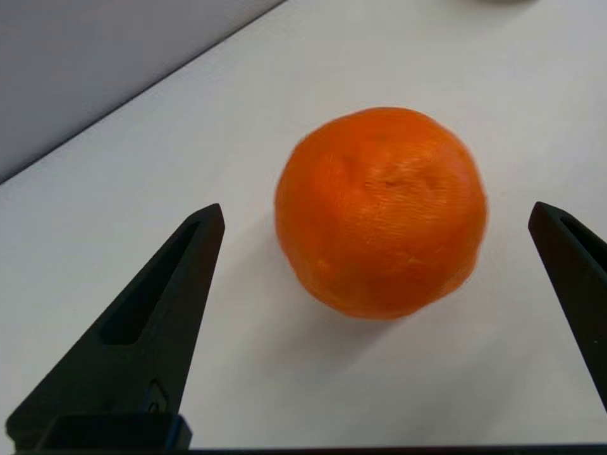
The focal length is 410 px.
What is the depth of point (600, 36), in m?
0.221
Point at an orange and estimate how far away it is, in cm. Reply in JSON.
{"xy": [380, 212], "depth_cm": 12.0}
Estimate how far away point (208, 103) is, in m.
0.205
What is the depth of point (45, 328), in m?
0.179
